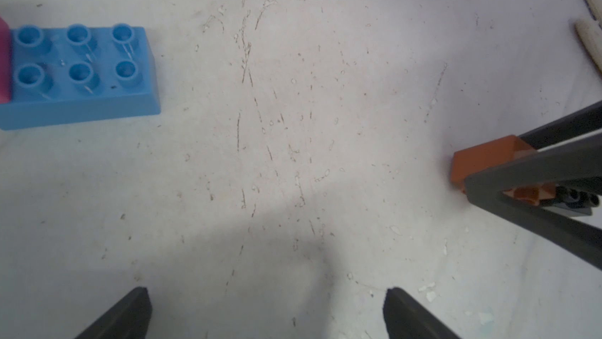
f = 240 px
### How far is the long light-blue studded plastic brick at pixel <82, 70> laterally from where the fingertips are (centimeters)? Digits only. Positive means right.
-7.5

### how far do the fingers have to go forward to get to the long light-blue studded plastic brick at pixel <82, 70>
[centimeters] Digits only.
3.9

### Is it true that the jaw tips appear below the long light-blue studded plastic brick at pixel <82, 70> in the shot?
yes

